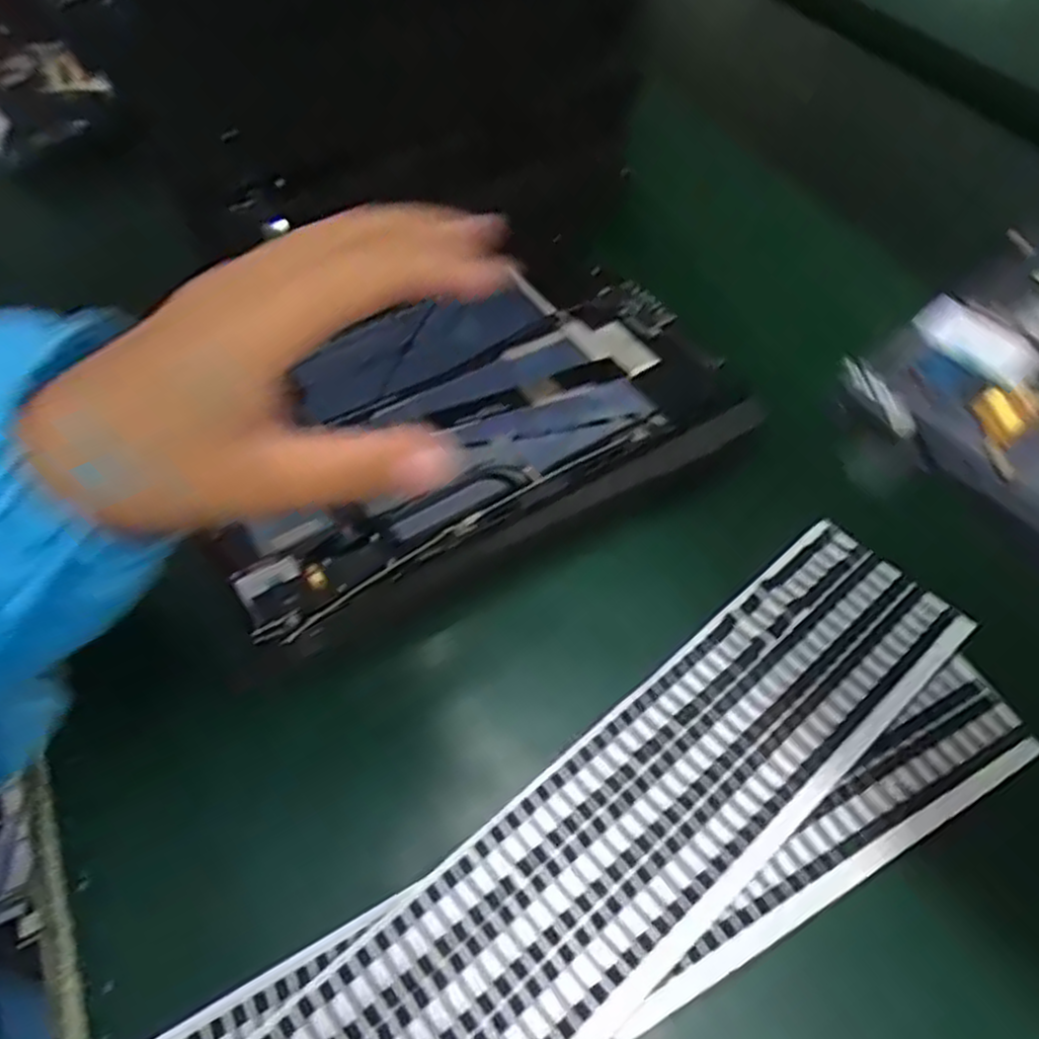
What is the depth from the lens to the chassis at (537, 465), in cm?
35.7
